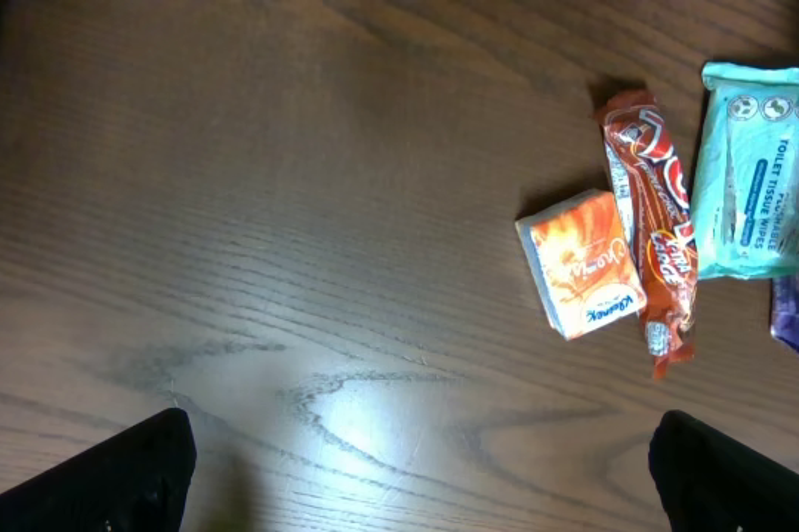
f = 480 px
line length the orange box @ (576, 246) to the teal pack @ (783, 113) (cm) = 12.7
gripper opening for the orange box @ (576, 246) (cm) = 5.4
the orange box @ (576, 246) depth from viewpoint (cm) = 26.0
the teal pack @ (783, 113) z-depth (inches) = 9.8
